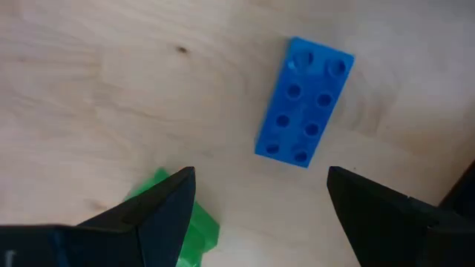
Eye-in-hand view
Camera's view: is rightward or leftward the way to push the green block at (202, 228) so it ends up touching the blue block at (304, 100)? Rightward.
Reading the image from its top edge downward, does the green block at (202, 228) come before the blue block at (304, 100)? No.
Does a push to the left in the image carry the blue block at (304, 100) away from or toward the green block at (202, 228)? Toward.
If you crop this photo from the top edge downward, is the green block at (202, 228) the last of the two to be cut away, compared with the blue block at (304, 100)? Yes.
